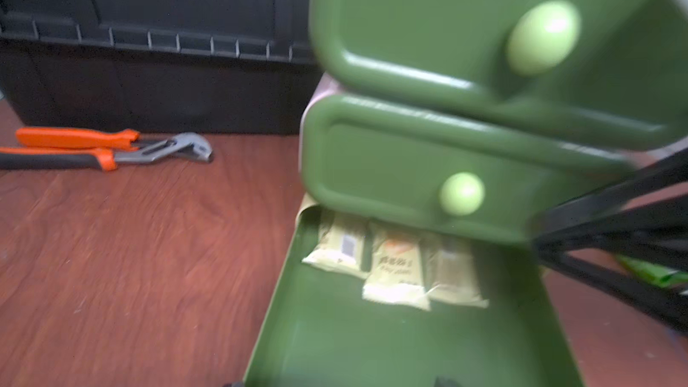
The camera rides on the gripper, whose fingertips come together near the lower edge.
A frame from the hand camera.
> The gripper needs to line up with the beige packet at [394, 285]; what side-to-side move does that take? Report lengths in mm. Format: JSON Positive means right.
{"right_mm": 43}
